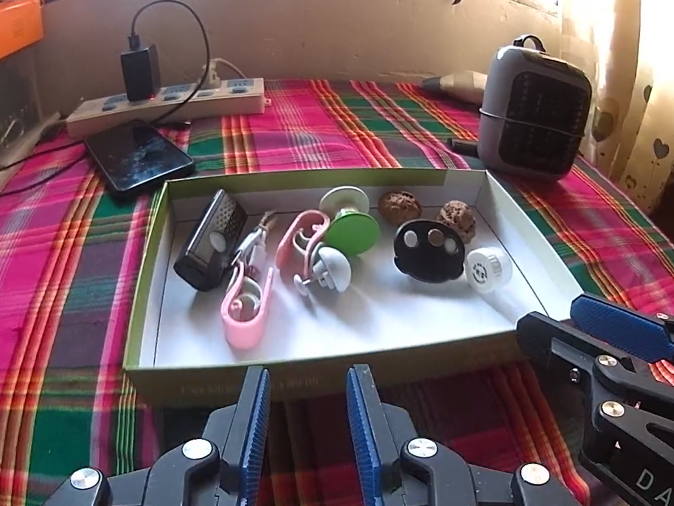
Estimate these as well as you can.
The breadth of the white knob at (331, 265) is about 2 centimeters.
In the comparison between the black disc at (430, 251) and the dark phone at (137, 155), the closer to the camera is the black disc.
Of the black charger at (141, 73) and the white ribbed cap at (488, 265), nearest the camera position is the white ribbed cap.
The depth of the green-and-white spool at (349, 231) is 22 centimeters.
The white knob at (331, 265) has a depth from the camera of 20 centimeters.
